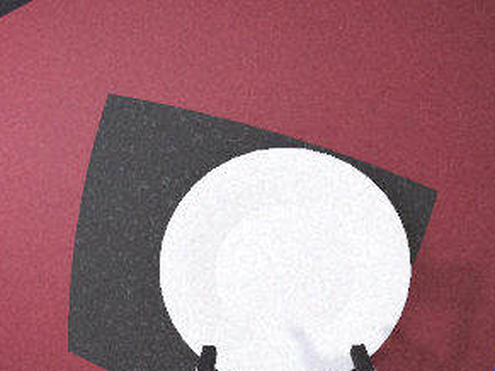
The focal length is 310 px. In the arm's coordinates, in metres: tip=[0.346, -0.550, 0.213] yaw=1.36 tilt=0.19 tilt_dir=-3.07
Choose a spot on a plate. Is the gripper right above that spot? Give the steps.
Plate: at (284, 266)
Where the gripper would land: (284, 282)
Offset right in the image ≈ 0.000 m
Offset up in the image ≈ 0.015 m
Image right, in the arm's axes = (cos(yaw), sin(yaw)) = (cos(1.36), sin(1.36)) = (0.209, 0.978)
Image up, in the arm's axes = (-sin(yaw), cos(yaw)) = (-0.978, 0.209)
Move = offset right × image right + offset up × image up = 0.000 × (0.209, 0.978) + 0.015 × (-0.978, 0.209) = (-0.015, 0.003) m
Target = tip + move = (0.346, -0.550) + (-0.015, 0.003) = (0.331, -0.547) m
Distance to move = √((-0.015)² + 0.003²) = 0.015 m
Lined up (within 0.02 m)? 0.015 < 0.02, so yes
